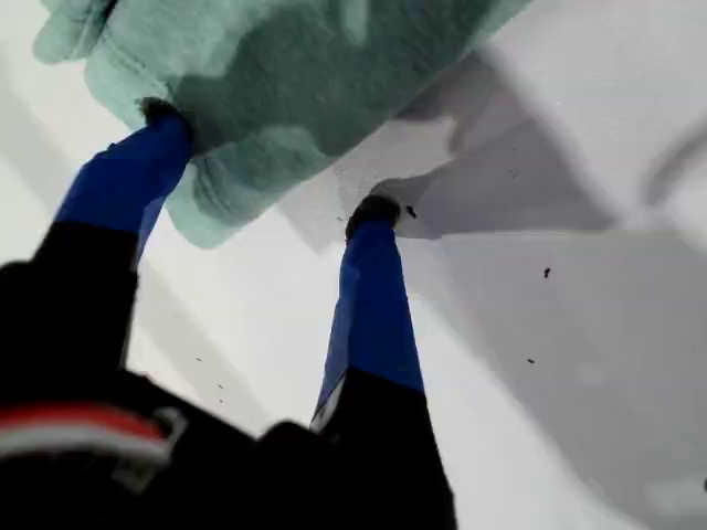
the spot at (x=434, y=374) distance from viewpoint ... 19.5 cm.
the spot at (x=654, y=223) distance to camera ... 13.5 cm.
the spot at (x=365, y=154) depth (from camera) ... 16.7 cm.
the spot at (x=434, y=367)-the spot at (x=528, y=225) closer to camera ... The spot at (x=528, y=225).
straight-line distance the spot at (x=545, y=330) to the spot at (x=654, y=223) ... 4.6 cm.
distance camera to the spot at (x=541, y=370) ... 17.3 cm.
